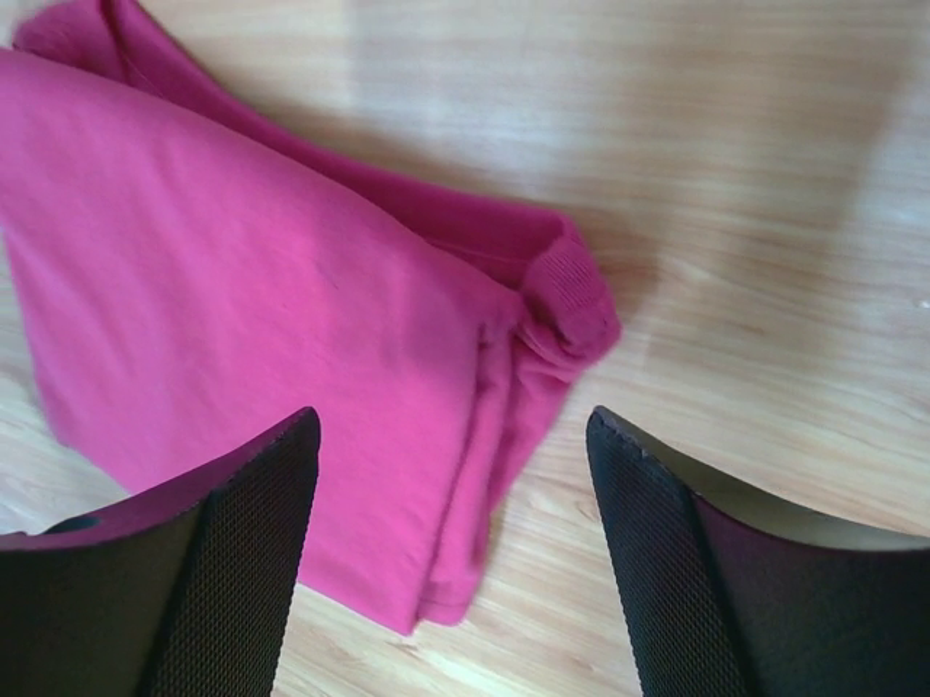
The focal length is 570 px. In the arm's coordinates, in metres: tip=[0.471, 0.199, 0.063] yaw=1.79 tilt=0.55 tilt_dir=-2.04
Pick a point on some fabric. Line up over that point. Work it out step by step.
Fabric: at (221, 275)
Spot straight below the gripper: (487, 381)
Offset right in the picture: about -0.087 m
Offset up in the picture: about 0.022 m
Picture right, in the arm's axes = (cos(yaw), sin(yaw)) = (cos(1.79), sin(1.79)) = (-0.217, 0.976)
Picture up, in the arm's axes = (-sin(yaw), cos(yaw)) = (-0.976, -0.217)
Move = offset right * picture right + offset up * picture up = -0.087 * (-0.217, 0.976) + 0.022 * (-0.976, -0.217) = (-0.003, -0.090) m
New position = tip + move = (0.471, 0.199) + (-0.003, -0.090) = (0.468, 0.109) m
Distance to move = sqrt((-0.003)^2 + (-0.090)^2) = 0.090 m
Lined up before the move (within 0.02 m)? 0.090 >= 0.02, so no
